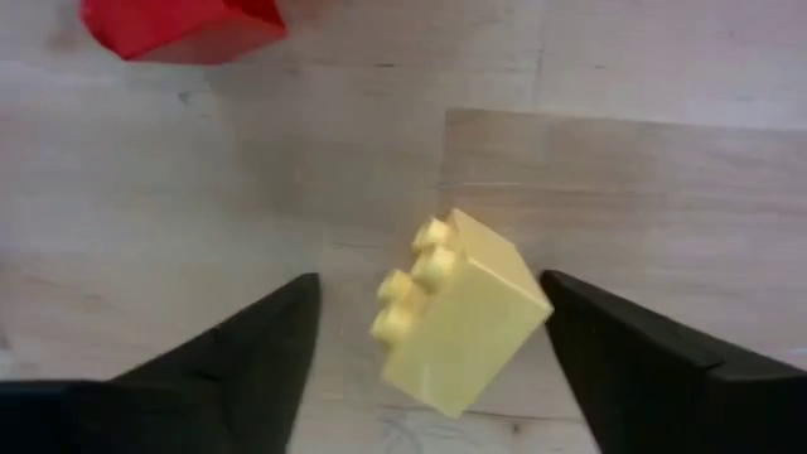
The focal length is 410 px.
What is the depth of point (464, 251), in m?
0.074
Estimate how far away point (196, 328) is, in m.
0.111
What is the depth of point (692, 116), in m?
0.089
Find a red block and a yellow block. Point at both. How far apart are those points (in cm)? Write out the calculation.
Red block: pixel (183, 29), depth ≈ 5.9 cm
Yellow block: pixel (457, 314), depth ≈ 7.2 cm
Difference across the image ≈ 6.0 cm
Depth difference = 7.2 - 5.9 = 1.3 cm
Distance = √(difference across the image² + depth difference²) = √(6.0² + 1.3²) = 6.1 cm
